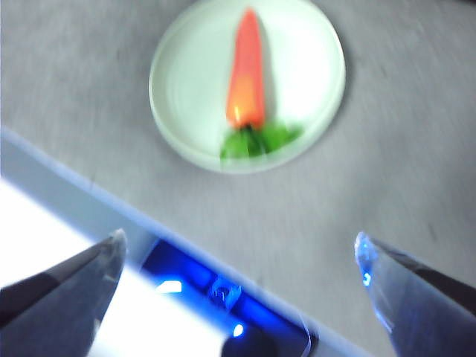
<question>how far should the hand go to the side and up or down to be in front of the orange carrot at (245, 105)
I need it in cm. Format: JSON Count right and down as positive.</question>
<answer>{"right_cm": 0.2, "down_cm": -2.2}</answer>
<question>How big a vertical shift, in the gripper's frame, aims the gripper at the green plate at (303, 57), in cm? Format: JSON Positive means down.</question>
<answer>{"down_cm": -6.2}</answer>
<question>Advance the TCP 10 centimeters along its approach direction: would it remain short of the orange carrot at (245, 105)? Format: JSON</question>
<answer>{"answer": true}</answer>
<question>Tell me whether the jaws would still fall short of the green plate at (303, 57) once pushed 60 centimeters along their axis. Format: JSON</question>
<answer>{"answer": false}</answer>
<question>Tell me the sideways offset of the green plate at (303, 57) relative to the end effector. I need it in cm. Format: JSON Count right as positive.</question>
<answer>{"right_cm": 6.2}</answer>
